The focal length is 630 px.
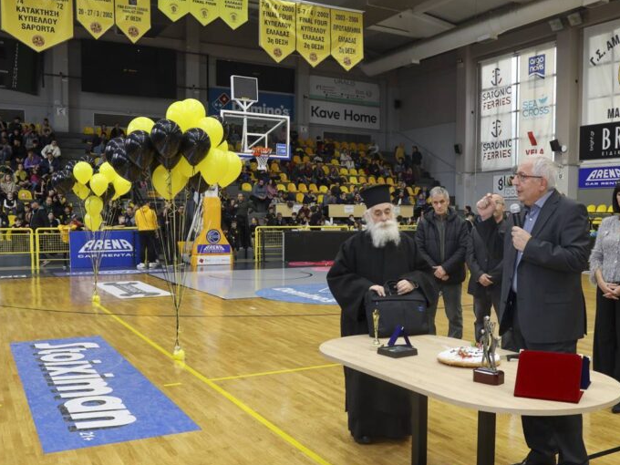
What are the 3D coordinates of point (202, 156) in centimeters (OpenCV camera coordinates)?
(-115, -82, 703)

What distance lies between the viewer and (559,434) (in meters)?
3.07

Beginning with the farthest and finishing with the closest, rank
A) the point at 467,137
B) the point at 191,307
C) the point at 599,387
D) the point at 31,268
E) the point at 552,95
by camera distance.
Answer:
the point at 467,137 → the point at 552,95 → the point at 31,268 → the point at 191,307 → the point at 599,387

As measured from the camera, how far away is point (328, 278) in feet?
13.2

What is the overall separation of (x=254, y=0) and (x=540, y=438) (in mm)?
19074

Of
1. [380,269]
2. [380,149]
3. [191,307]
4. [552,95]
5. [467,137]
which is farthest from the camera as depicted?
[380,149]

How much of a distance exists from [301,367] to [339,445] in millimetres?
2133

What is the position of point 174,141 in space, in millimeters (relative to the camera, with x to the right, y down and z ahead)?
(-1349, -906, 6544)

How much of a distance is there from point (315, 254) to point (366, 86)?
41.2 ft

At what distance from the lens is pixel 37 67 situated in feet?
75.2

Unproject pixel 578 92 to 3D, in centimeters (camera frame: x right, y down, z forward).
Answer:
(824, -430, 1906)

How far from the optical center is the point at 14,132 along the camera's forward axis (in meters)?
20.9

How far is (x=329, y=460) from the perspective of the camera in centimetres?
367

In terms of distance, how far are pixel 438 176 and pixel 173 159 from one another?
20.7m

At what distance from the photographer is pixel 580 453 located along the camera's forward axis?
3.04m

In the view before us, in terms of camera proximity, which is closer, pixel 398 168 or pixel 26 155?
pixel 26 155

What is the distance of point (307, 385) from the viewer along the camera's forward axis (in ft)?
17.8

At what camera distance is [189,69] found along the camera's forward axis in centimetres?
2450

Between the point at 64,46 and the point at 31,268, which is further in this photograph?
the point at 64,46

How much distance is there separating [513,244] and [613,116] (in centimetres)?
1703

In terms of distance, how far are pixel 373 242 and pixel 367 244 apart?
0.23 ft

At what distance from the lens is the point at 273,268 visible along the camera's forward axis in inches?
663

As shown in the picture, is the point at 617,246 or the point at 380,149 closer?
the point at 617,246
